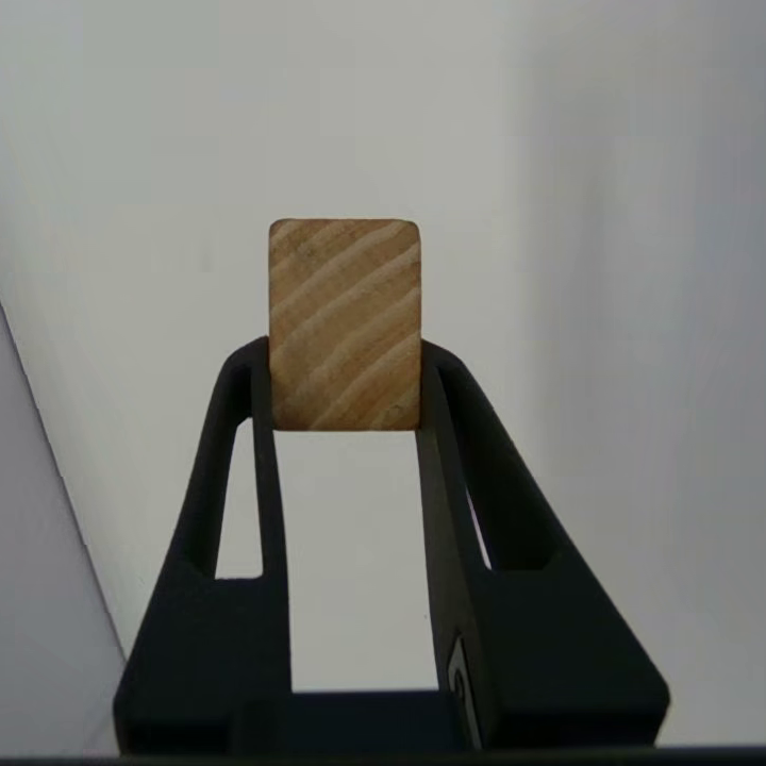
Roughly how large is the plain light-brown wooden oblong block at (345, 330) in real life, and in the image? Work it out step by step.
True size: about 3.5 cm
Edge pixels: (345, 219), (345, 430)
Size in the image = 430 - 219 = 211 px
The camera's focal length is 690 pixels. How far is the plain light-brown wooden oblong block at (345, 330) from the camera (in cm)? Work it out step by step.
Distance = focal length * true size / size in the image = 690 * 3.5 / 211 = 11.4 cm
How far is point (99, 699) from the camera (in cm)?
53.1
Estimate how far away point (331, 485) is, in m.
0.39
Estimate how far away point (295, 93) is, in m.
0.30
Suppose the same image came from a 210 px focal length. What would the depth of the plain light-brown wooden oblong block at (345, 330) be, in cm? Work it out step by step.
Distance = focal length * true size / size in the image = 210 * 3.5 / 211 = 3.5 cm
